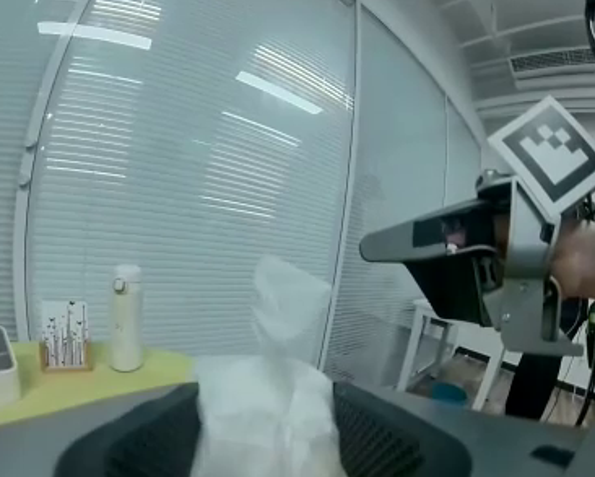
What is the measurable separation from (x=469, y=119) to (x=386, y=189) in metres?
1.527

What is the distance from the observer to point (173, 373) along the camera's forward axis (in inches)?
14.19

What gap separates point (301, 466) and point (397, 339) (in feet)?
4.700

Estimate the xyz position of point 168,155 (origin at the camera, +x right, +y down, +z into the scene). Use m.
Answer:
(-0.293, -0.199, 0.509)

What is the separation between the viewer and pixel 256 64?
2.072 feet

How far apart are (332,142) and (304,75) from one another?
0.241m

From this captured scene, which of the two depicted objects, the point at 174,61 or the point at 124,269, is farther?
the point at 174,61

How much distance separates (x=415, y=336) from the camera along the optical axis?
123.9cm

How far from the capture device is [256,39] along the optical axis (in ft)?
2.047

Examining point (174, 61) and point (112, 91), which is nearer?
point (112, 91)

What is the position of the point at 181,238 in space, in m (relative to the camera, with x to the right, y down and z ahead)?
(-0.277, -0.004, 0.544)

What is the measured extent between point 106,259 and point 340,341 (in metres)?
0.896

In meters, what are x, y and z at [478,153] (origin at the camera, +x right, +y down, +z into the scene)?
(1.673, -0.802, 1.996)

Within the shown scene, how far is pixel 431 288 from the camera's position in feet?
0.634

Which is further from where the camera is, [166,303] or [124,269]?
[166,303]

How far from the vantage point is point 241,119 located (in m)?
0.621

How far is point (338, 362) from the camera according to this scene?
98.8 cm

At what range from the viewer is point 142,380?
0.315 m

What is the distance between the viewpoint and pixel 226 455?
68 millimetres

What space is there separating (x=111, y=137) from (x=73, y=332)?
405mm

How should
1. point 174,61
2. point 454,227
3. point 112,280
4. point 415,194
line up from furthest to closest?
point 415,194 > point 174,61 > point 112,280 > point 454,227

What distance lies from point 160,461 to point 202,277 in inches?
22.56

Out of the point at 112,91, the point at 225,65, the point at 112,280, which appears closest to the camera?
the point at 112,280
